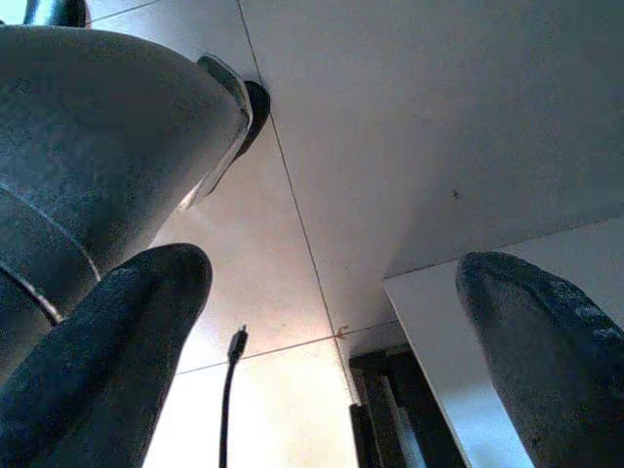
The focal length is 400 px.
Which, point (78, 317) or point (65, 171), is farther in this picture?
point (65, 171)

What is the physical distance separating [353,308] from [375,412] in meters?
0.17

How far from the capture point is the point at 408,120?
57.8 centimetres

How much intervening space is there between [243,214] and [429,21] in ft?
1.28

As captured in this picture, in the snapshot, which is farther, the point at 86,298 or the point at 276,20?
the point at 276,20

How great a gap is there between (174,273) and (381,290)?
635mm

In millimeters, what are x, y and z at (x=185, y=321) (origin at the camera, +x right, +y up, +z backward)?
(-29, -21, -90)

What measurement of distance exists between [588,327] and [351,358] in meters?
0.72

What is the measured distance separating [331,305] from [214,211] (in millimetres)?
260

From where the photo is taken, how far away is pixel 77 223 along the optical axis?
0.303ft

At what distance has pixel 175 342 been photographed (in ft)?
0.27

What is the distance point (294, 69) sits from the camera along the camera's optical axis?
55.2 centimetres

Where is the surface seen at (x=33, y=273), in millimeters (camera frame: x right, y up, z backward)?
(-59, -9, -83)

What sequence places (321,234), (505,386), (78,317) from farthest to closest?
(321,234) > (505,386) > (78,317)

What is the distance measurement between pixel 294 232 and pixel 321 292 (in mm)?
120

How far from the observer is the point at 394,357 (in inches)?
28.21

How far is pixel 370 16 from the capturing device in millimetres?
535

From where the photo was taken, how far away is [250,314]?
703 millimetres

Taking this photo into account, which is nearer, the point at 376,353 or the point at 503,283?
the point at 503,283

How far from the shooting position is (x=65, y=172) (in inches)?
3.71

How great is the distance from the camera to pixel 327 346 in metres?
0.73

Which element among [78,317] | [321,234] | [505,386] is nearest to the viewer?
[78,317]

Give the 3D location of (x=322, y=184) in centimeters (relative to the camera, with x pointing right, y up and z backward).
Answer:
(1.6, 7.1, -62.7)
